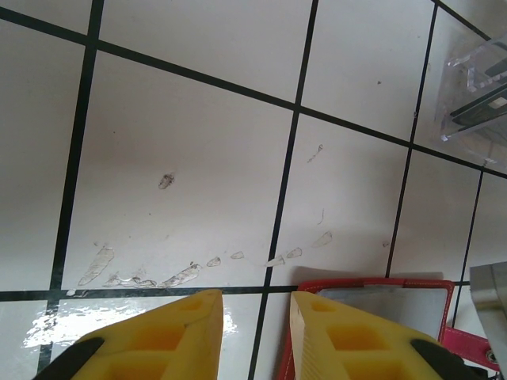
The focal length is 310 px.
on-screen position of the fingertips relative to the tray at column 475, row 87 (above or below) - Below.
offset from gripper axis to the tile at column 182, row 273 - 3.4 cm left, 2.8 cm down.
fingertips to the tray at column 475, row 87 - 14.9 cm right, 4.2 cm up, 15.1 cm forward.
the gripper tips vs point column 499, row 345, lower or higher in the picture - Higher.
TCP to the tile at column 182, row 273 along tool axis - 4.6 cm.
